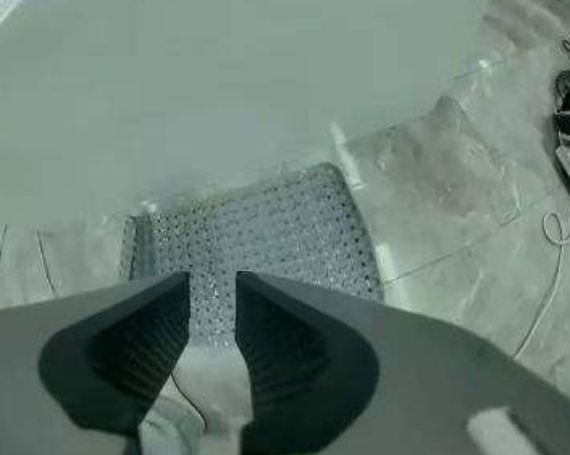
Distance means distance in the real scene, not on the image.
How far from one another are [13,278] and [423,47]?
1484 millimetres

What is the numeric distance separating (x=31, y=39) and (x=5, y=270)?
1.174 meters

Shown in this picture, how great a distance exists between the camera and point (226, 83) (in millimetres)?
283

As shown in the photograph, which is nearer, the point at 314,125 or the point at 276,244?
the point at 314,125

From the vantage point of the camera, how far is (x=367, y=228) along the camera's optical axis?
54.5cm

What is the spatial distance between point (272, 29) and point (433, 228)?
0.529m

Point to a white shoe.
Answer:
[202, 391]

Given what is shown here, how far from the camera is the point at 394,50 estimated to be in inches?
12.52

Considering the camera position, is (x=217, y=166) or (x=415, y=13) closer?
(x=415, y=13)

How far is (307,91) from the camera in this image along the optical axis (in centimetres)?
35.7

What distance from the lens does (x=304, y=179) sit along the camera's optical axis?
59.2cm

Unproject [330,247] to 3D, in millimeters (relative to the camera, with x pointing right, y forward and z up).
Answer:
(99, 567, -45)

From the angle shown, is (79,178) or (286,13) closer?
(286,13)

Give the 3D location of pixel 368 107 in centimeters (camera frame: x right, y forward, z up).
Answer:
(18.2, 46.6, 23.2)

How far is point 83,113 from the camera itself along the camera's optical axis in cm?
23.6

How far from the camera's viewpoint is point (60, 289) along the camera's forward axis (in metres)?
0.630

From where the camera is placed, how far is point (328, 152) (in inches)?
23.55

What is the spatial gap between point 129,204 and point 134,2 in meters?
0.575
